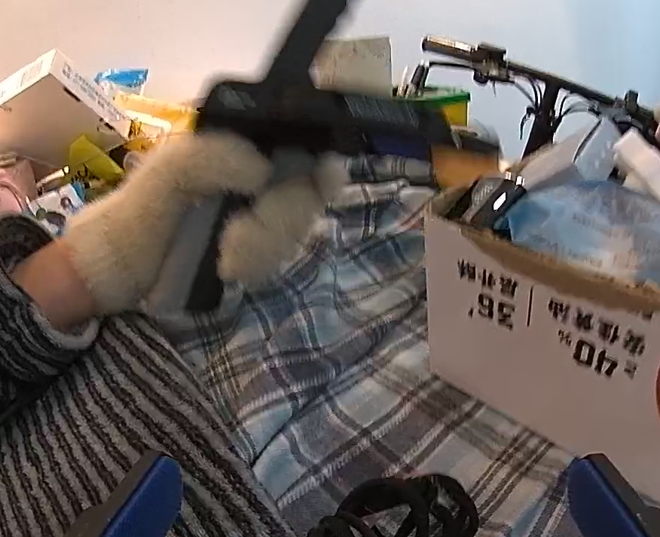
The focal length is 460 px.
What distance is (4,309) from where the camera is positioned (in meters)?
0.209

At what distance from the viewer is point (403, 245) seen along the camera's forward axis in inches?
13.71

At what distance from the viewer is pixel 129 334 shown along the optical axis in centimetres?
24.8

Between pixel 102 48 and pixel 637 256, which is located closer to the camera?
pixel 637 256

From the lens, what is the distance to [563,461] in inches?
6.76

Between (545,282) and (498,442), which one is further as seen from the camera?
(498,442)

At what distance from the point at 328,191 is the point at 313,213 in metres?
0.015

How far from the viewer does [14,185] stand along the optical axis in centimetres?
46.2

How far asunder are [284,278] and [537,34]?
56.65 inches

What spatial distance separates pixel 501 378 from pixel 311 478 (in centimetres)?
9.7

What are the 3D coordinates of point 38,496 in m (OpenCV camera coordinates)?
(-0.147, 0.105, 0.173)

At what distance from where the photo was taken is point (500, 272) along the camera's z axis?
175mm

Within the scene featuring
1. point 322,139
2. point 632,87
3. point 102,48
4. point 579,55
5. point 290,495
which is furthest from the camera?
point 632,87

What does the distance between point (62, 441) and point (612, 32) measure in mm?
2272

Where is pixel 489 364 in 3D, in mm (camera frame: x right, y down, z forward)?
(73, 43, 199)

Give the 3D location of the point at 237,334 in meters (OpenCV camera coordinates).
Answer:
(-0.057, 0.040, 0.281)

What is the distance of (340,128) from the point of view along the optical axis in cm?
22.4

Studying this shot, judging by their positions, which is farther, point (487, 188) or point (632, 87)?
point (632, 87)

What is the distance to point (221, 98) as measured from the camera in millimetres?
221

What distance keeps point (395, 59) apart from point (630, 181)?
0.976 metres

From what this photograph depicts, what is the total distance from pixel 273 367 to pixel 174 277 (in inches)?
3.05

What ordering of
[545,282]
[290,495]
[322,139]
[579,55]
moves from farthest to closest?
[579,55] > [322,139] > [290,495] > [545,282]

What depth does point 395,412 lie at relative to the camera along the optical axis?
219 mm
